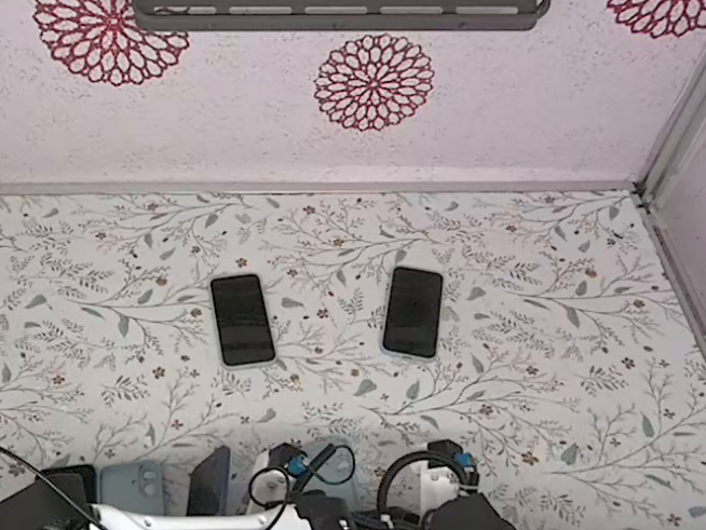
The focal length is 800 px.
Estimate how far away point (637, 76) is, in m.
1.14
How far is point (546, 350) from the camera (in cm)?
106.0
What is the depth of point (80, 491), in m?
0.48
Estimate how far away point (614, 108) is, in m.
1.18
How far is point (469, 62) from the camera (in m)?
1.12
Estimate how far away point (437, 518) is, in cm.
70.7
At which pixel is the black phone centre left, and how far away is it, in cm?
(243, 327), 106.9 cm
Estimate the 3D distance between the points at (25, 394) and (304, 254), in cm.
43.1
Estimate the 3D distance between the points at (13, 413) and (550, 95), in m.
0.86
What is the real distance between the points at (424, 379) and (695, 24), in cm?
59.9
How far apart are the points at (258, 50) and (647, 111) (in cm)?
58.5
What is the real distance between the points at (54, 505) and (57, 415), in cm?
53.8
